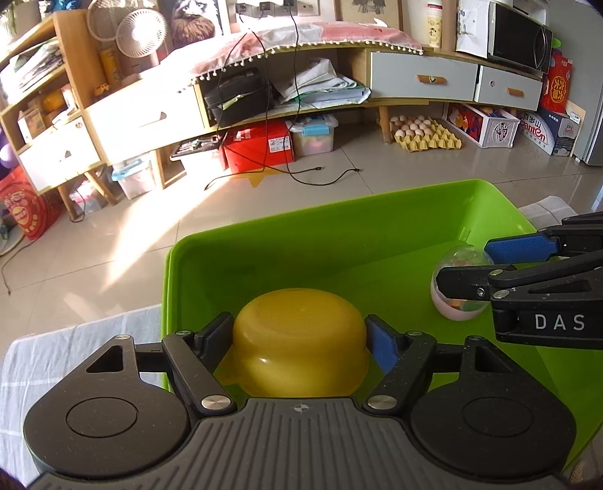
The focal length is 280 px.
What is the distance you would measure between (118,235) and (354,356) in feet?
3.161

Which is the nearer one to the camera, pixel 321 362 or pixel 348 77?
pixel 321 362

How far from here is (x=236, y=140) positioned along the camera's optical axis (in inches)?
34.58

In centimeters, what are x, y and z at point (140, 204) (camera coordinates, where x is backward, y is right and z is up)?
(-91.0, -59.1, 18.6)

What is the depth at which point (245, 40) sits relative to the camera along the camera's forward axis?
651mm

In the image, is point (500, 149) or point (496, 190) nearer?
point (496, 190)

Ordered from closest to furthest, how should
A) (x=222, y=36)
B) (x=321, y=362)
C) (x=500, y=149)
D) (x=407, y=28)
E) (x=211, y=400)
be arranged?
(x=211, y=400), (x=321, y=362), (x=222, y=36), (x=407, y=28), (x=500, y=149)

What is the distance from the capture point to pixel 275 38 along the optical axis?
66.3 cm

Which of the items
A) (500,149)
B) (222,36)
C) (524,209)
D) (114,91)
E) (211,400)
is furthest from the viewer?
(500,149)

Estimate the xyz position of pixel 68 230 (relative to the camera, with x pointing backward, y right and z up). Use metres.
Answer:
(-0.879, -0.975, 0.102)

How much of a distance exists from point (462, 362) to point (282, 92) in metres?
0.911

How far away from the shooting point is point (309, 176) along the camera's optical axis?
35.44 inches

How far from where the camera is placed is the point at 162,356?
3.59 inches

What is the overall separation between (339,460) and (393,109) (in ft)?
4.224

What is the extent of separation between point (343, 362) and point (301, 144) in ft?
3.056

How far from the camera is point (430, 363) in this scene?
0.086 m

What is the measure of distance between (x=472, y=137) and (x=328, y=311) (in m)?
1.316

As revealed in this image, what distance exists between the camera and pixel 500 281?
10.0 cm

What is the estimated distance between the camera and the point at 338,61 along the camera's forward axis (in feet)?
2.862

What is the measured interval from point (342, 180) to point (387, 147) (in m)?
0.292

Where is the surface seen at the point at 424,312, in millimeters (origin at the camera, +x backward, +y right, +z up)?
(-191, 91, -42)

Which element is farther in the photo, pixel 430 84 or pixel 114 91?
pixel 430 84

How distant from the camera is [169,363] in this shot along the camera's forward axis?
0.297ft
